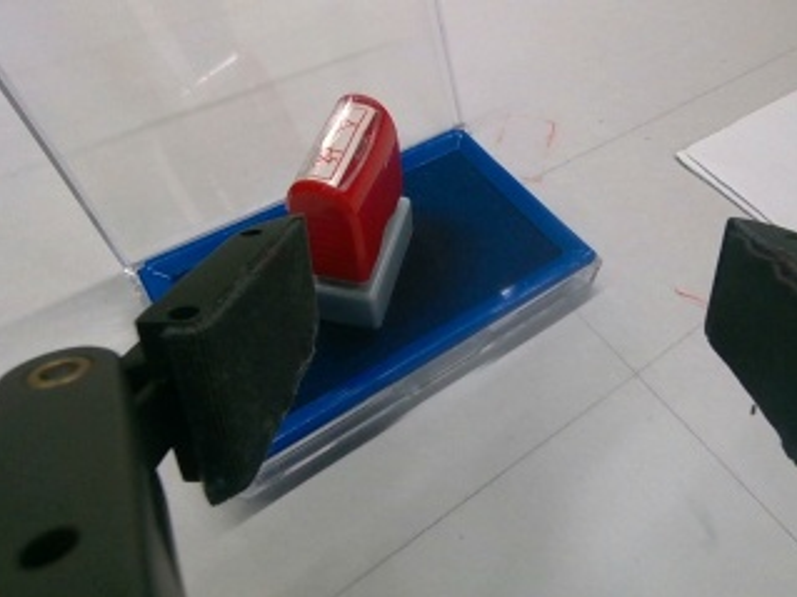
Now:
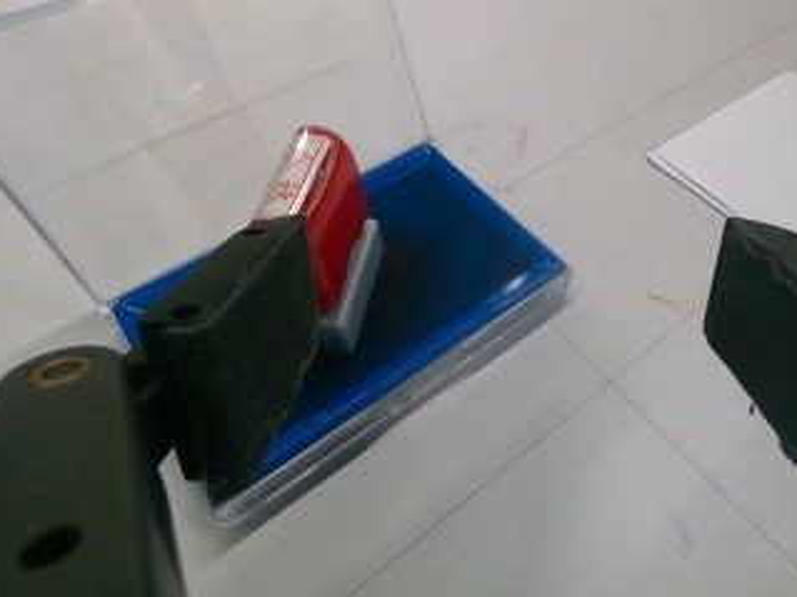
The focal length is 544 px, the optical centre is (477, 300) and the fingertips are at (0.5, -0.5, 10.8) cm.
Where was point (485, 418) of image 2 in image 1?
[509, 403]
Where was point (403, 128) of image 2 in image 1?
[436, 112]
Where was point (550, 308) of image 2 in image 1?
[578, 297]
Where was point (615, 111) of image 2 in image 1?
[645, 109]
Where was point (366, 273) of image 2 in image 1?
[396, 250]
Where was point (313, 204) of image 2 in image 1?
[356, 170]
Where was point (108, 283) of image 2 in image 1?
[135, 247]
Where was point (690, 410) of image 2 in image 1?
[715, 406]
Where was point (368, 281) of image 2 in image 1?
[398, 258]
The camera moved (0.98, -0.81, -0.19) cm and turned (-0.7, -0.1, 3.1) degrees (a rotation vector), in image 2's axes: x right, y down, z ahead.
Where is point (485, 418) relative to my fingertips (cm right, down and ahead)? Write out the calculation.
Same point in image 1: (509, 403)
Lens distortion: small
Without the rotation = (509, 403) rotated by (0.7, 0.1, -3.1) degrees = (515, 394)
Shift in x = 515 − 485 = 30 px
Pixels from centre = 515 − 477 = 38 px
Depth = (focal length × move right − pixels from centre × move ahead) ÷ shift = (544 × 0.98 − 38 × (-0.19)) ÷ 30 = (533.12 − (-7.22)) ÷ 30 = 540.34 ÷ 30 = 18.0 cm
Right of the camera = (x − centre x) × depth ÷ focal length = (485 − 477) × 18.0 ÷ 544 = 0.3 cm
Down from the camera = (y − centre y) × depth ÷ focal length = (418 − 300) × 18.0 ÷ 544 = 3.9 cm
Offset = (right, down, depth) − fingertips = (0.3, 3.9, 18.0) − (0.5, -0.5, 10.8) = (-0.2, 4.4, 7.2) cm
Between the fingers? no
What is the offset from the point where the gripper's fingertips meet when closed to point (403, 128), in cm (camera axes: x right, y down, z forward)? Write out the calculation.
Same point in image 1: (436, 112)
Lens distortion: small
Without the rotation = (436, 112) rotated by (0.7, 0.1, -3.1) degrees = (426, 107)
Shift in x = 426 − 403 = 23 px
Pixels from centre = 426 − 477 = -51 px
Depth = (focal length × move right − pixels from centre × move ahead) ÷ shift = (544 × 0.98 − (-51) × (-0.19)) ÷ 23 = (533.12 − 9.69) ÷ 23 = 523.43 ÷ 23 = 22.8 cm
Right of the camera = (x − centre x) × depth ÷ focal length = (403 − 477) × 22.8 ÷ 544 = -3.1 cm
Down from the camera = (y − centre y) × depth ÷ focal length = (128 − 300) × 22.8 ÷ 544 = -7.2 cm
Offset = (right, down, depth) − fingertips = (-3.1, -7.2, 22.8) − (0.5, -0.5, 10.8) = (-3.6, -6.7, 12.0) cm
Between the fingers? no
